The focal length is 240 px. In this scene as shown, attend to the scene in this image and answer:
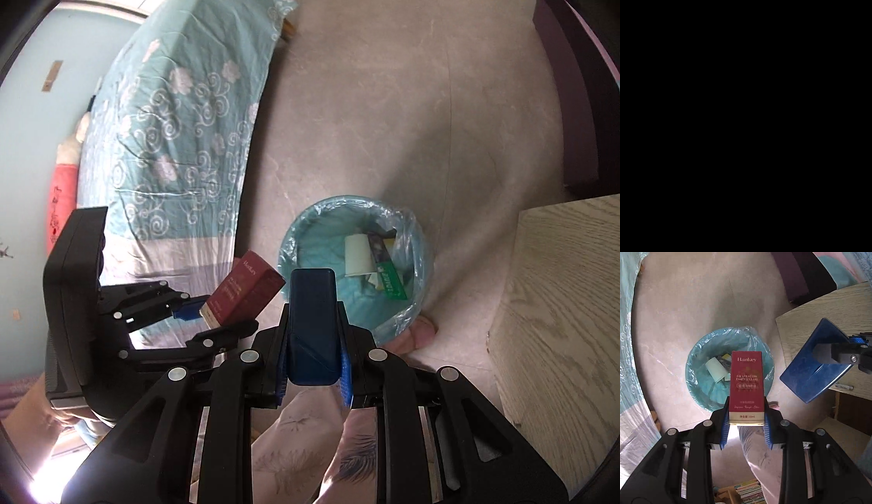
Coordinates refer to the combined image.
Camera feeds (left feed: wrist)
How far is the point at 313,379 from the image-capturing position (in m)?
0.089

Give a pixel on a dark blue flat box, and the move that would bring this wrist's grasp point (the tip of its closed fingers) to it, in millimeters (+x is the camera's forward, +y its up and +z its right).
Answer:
(312,322), offset (-26, 6, -1)

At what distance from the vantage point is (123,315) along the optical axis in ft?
0.346

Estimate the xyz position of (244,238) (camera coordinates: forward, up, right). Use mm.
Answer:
(799, 52, -239)

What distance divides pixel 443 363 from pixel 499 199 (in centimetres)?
49.0

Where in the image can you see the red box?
[245, 293]

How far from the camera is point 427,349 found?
1.961 feet

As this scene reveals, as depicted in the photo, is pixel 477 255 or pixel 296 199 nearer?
pixel 477 255

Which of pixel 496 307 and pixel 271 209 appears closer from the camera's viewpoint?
pixel 496 307

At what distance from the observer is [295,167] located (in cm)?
68.6

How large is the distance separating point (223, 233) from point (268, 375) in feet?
2.020

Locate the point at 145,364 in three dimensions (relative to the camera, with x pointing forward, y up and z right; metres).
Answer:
(0.094, -0.060, -0.090)

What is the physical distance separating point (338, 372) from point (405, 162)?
1.949 ft

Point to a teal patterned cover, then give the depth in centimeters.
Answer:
(174, 128), 41.5 centimeters

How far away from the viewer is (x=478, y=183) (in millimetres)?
480

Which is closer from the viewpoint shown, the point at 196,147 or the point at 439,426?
the point at 439,426

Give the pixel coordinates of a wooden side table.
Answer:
[562,329]

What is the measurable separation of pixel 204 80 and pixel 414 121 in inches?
21.66

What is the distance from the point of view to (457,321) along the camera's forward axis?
0.549 m

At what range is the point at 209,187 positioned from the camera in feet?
1.801

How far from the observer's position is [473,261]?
20.20 inches
